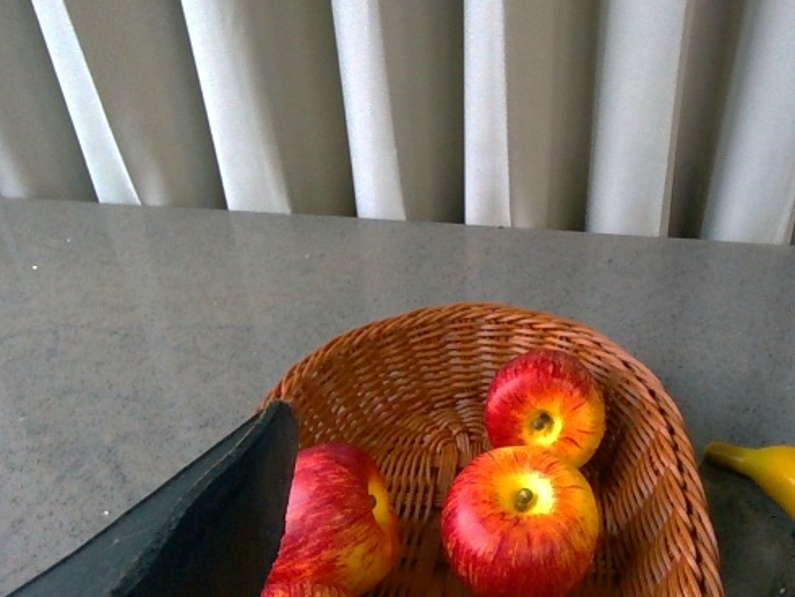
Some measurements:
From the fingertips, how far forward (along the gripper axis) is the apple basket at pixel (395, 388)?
25.9 centimeters.
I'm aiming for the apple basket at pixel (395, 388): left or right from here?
Left.
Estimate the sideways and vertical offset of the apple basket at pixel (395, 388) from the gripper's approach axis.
Left 7.3 centimeters, then down 19.9 centimeters.
